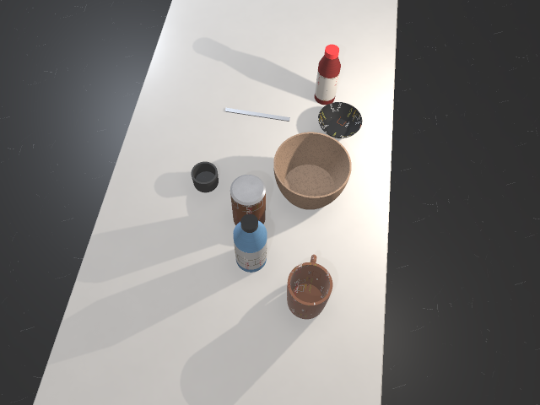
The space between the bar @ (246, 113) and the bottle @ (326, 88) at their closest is 8.0 centimetres.
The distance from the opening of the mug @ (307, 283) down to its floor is 9.0 centimetres.
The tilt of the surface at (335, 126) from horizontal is 0 deg.
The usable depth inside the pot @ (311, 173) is 8.6 centimetres.
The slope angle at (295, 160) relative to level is 68 deg.
